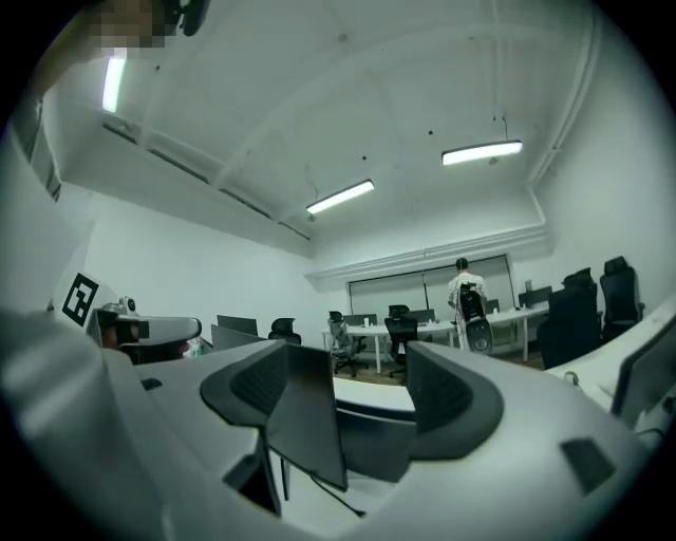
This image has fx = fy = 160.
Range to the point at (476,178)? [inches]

93.2 inches

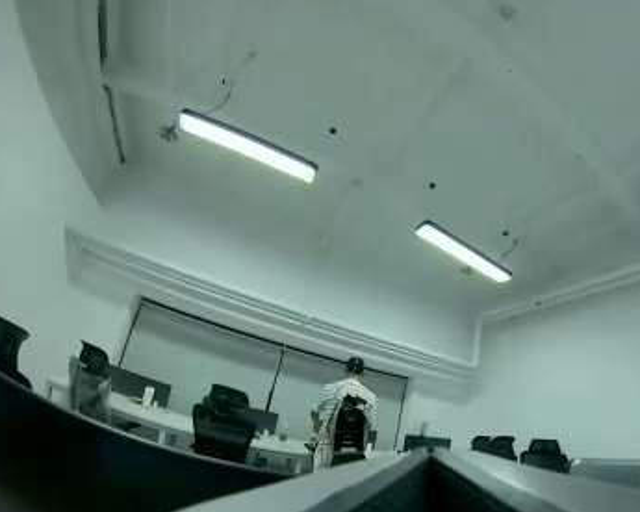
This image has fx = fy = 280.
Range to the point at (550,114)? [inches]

62.2 inches

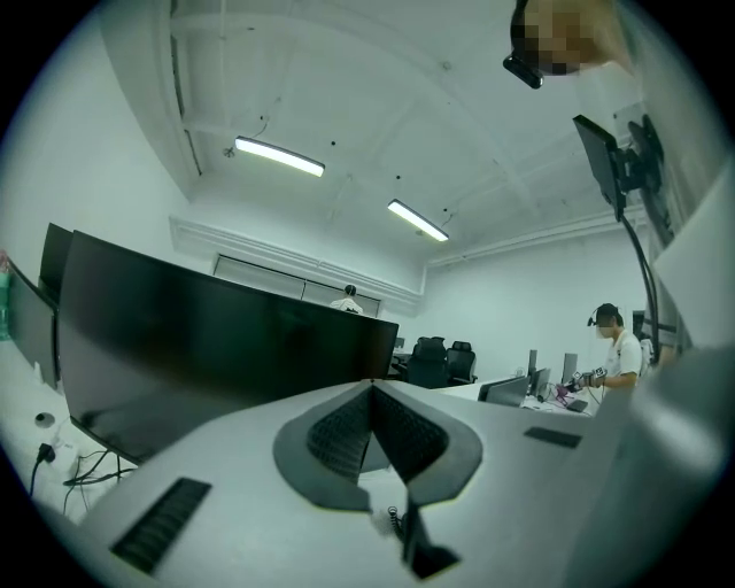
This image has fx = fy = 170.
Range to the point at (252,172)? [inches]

100.6 inches

